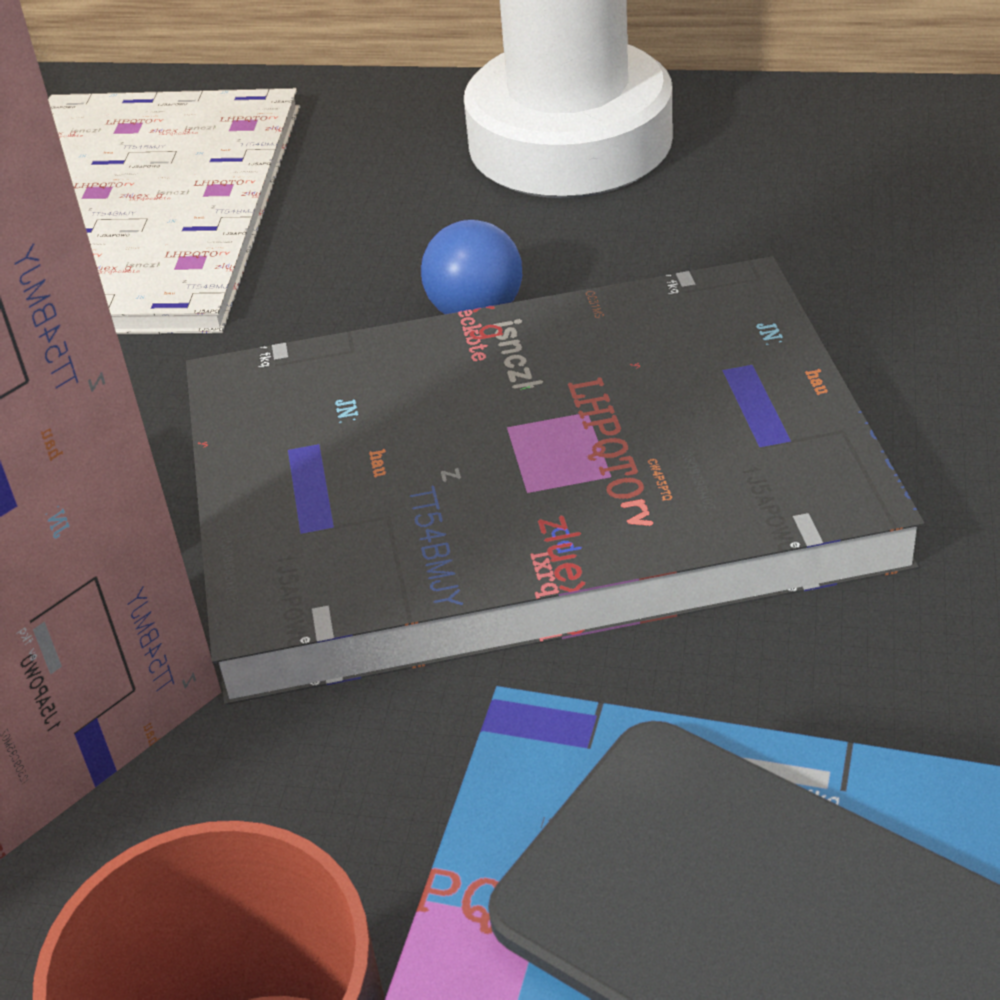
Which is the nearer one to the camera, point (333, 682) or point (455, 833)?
point (455, 833)

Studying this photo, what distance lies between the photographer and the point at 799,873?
1.254 feet

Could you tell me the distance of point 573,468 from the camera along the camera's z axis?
23.71 inches

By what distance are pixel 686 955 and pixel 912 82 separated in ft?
1.902

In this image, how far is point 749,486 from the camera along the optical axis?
0.588 metres

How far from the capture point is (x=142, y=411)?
2.238ft

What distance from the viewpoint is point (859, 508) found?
0.576 metres

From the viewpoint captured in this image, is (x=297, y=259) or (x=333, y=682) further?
(x=297, y=259)

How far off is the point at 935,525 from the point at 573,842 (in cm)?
25.8

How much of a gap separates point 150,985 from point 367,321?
34.3 cm

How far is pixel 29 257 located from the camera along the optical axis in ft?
1.405

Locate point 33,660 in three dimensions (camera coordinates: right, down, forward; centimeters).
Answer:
(-13.9, 4.8, 49.3)

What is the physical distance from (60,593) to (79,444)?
1.93 inches

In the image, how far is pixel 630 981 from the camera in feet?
1.198

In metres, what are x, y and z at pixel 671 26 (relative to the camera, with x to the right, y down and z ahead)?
(0.087, -0.241, 0.841)

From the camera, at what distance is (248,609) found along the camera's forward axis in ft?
1.845

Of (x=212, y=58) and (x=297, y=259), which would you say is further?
(x=212, y=58)
